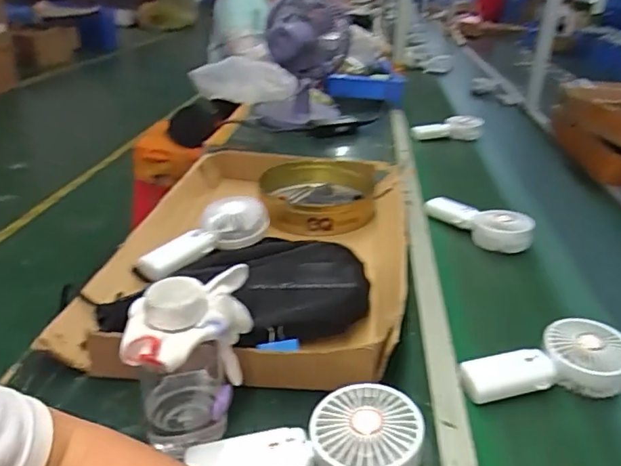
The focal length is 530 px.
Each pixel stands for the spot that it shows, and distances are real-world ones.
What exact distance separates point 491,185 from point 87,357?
95.3 centimetres

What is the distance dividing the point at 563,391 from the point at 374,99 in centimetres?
105.7

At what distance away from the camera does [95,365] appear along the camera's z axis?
52.1 cm

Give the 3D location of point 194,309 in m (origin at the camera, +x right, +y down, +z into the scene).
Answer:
(-0.084, 0.055, 0.399)

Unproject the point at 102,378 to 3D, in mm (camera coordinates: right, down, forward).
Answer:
(-195, 137, 526)

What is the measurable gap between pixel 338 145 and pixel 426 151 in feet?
0.74

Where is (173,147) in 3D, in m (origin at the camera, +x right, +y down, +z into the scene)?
(-0.378, -0.240, 1.502)

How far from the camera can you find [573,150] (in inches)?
46.05

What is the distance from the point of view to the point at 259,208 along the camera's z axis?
0.72 metres

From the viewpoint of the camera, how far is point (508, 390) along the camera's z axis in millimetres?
513

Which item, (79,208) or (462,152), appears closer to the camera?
(462,152)

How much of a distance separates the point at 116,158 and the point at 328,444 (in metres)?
2.26

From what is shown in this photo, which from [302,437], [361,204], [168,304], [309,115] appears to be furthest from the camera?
[309,115]

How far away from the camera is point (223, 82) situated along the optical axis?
138.0 centimetres

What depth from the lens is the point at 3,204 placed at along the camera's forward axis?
224.9cm

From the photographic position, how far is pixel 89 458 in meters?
0.31

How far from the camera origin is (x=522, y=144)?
56.33 inches

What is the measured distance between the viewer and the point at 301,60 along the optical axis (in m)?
1.17

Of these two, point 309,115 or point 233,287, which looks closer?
point 233,287

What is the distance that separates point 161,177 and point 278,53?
0.54m

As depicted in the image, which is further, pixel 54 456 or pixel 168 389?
pixel 168 389

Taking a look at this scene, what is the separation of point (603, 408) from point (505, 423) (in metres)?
0.11

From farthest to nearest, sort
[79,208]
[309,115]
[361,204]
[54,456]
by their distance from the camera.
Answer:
[79,208]
[309,115]
[361,204]
[54,456]
